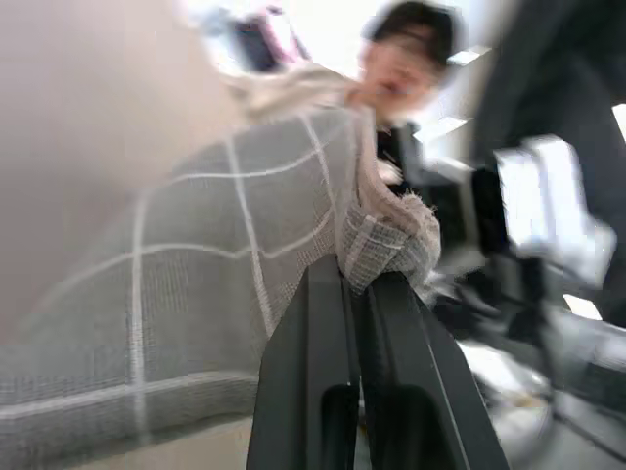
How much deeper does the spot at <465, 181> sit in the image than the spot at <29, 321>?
Something like 3.3 in.
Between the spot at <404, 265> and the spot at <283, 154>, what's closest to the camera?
The spot at <404, 265>, it seems.
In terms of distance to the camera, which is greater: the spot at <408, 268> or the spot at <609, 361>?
Probably the spot at <609, 361>.
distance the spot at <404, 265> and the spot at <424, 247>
Approximately 0.2 in.
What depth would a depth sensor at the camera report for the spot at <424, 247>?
3.1 in.
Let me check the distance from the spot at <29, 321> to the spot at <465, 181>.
Looks like 7.6 in.
